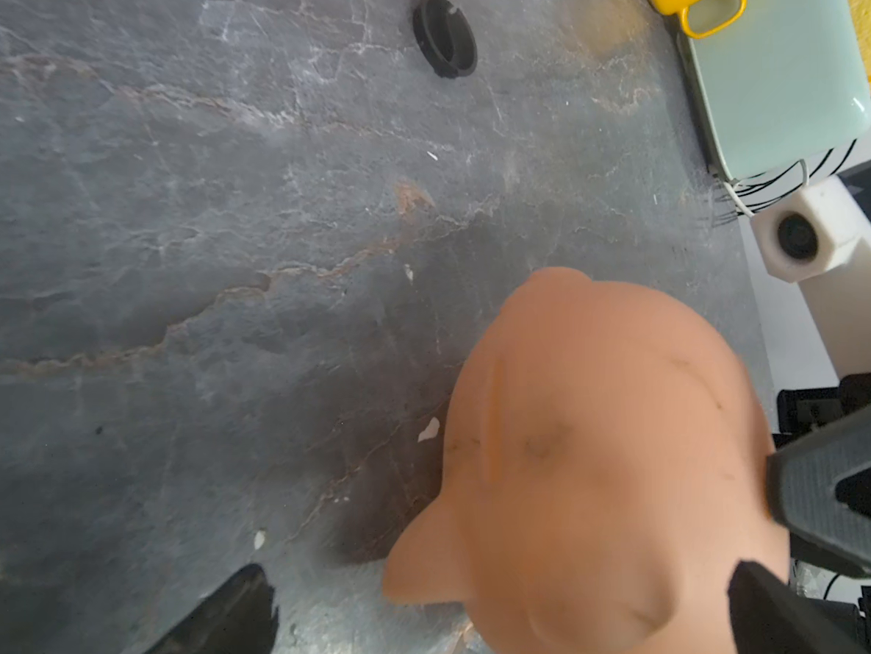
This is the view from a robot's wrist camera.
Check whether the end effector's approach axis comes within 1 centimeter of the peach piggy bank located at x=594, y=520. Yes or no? no
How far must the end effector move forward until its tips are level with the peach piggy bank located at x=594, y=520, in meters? Roughly 0.013 meters.
